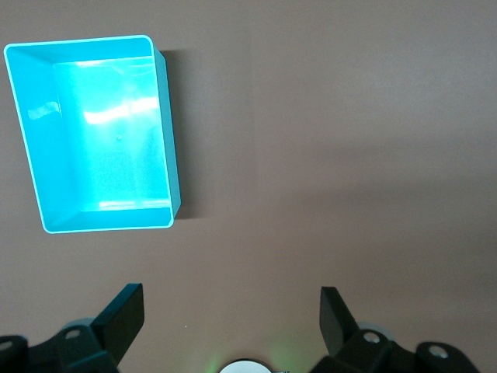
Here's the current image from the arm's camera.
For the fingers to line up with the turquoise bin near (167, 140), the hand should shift 0.142 metres left.
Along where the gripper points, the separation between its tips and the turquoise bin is 0.393 metres.
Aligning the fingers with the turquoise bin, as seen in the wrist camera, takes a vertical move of 0.118 metres up.
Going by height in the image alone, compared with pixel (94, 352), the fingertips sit higher.
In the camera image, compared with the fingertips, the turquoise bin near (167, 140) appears higher.
